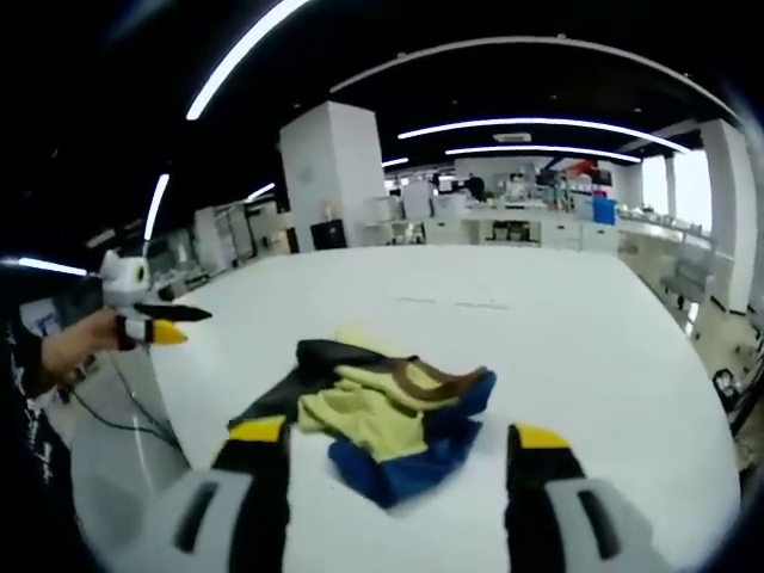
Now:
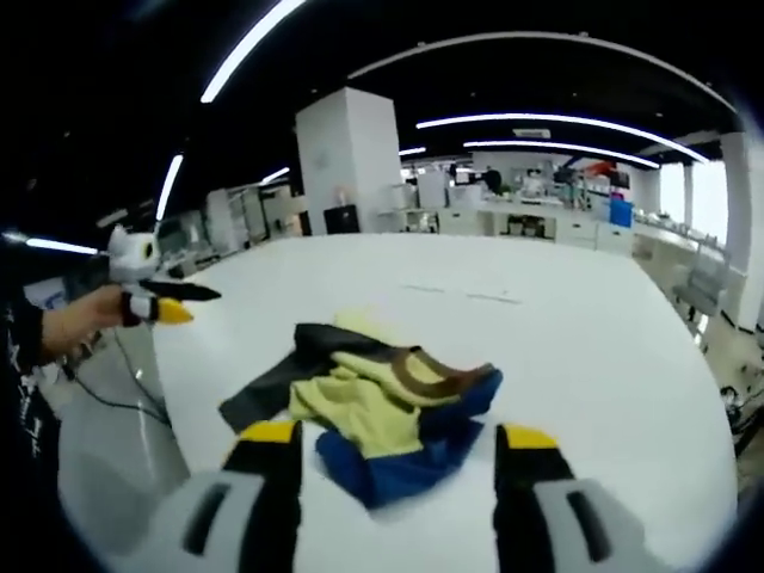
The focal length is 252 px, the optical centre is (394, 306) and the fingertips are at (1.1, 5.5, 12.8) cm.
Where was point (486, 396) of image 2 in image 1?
[482, 396]
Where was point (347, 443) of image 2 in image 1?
[359, 449]
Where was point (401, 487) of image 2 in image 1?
[411, 485]
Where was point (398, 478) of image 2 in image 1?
[407, 477]
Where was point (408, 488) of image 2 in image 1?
[417, 486]
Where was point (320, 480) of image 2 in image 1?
[334, 485]
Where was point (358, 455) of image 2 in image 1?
[370, 459]
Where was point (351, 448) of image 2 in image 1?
[363, 453]
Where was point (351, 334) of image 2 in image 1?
[353, 349]
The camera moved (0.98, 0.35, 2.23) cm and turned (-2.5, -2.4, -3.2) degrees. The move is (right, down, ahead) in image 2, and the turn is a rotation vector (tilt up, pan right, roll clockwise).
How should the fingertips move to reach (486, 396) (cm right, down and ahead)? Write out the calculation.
In image 1: (482, 396)
Lens distortion: small
With the camera's turn undone = (482, 396) rotated by (2.5, 2.4, 3.2) degrees = (488, 390)
Parallax in y = 390 - 396 = -6 px, too small to triangulate
Estimated depth ~ 21.4 cm
Right of the camera ~ 8.6 cm
Down from the camera ~ 8.3 cm
Offset = (right, down, depth) - fingertips = (8.6, 8.3, 21.4) - (1.1, 5.5, 12.8) = (7.5, 2.8, 8.6) cm
Is that point where the fingertips would close? no
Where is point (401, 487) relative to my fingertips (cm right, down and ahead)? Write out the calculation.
In image 1: (411, 485)
Lens distortion: large, but it has little effect on this depth
With the camera's turn undone = (411, 485) rotated by (2.5, 2.4, 3.2) degrees = (412, 470)
Parallax in y = 470 - 487 = -17 px
Pixels from centre = 470 - 306 = 164 px
Depth = (focal length * move down - pixels from centre * move ahead) / parallax = (252 * 0.35 - 164 * 2.23) / (-17) = (88.2 - 365.72) / (-17) = -277.52 / (-17) = 16.3 cm
Right of the camera ~ 0.6 cm
Down from the camera ~ 14.4 cm
Offset = (right, down, depth) - fingertips = (0.6, 14.4, 16.3) - (1.1, 5.5, 12.8) = (-0.5, 8.9, 3.5) cm
Is that point where the fingertips would close? no
